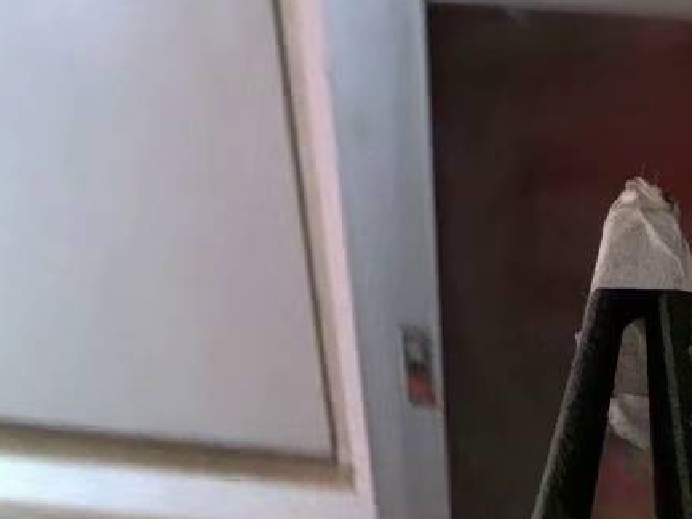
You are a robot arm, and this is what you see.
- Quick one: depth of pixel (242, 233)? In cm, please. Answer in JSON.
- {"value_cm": 117.5}
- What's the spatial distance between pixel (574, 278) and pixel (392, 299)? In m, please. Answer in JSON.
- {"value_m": 0.151}
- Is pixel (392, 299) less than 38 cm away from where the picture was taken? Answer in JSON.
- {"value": false}
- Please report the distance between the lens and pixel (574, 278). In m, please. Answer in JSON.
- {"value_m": 0.817}
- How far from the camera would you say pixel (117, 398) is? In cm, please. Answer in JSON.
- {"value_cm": 139.4}
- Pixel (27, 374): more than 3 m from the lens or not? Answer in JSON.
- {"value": false}
